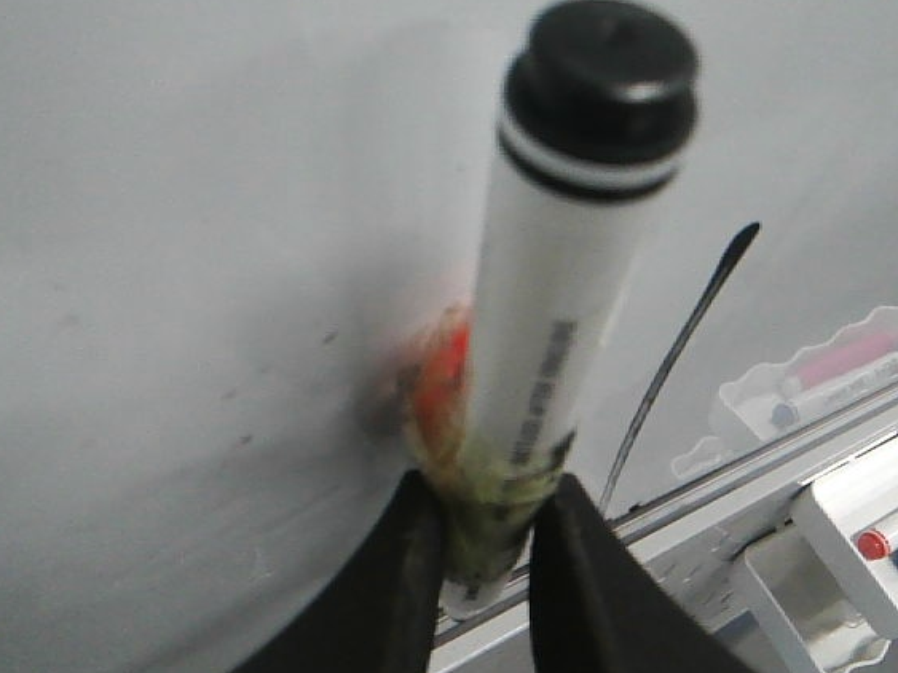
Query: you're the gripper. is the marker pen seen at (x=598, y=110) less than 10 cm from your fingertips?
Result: yes
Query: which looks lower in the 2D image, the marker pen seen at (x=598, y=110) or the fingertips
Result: the fingertips
